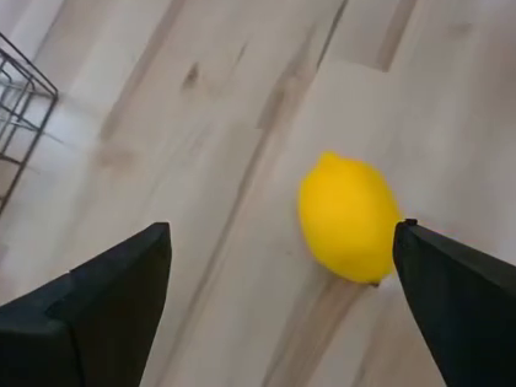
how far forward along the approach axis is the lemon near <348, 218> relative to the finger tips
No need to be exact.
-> 3 inches
